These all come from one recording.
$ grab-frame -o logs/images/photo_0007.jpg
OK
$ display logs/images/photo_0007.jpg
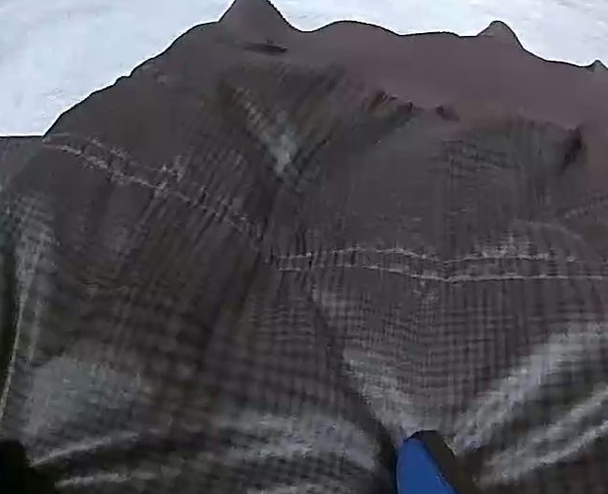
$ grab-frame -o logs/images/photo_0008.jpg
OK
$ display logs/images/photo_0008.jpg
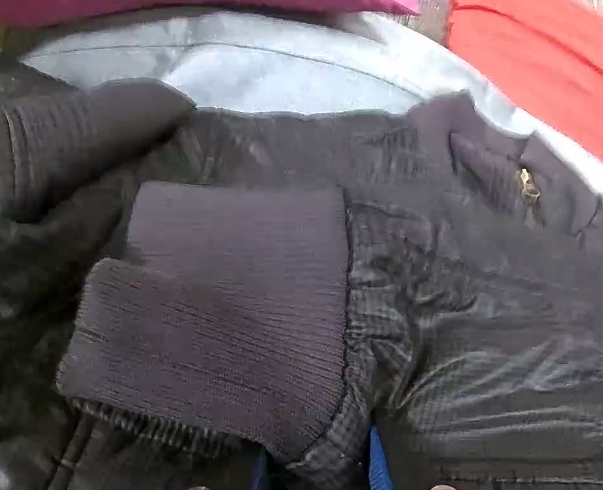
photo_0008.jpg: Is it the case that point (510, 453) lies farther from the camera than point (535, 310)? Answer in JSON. {"value": false}
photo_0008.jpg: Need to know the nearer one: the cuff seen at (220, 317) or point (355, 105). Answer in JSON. {"value": "cuff seen at (220, 317)"}
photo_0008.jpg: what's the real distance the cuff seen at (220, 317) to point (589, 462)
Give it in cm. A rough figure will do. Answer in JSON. {"value_cm": 15}
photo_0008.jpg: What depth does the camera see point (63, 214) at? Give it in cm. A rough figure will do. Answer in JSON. {"value_cm": 15}
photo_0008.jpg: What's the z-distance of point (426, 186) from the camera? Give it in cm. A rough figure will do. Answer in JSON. {"value_cm": 23}
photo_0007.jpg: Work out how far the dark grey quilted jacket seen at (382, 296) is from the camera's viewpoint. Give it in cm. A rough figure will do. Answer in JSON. {"value_cm": 14}
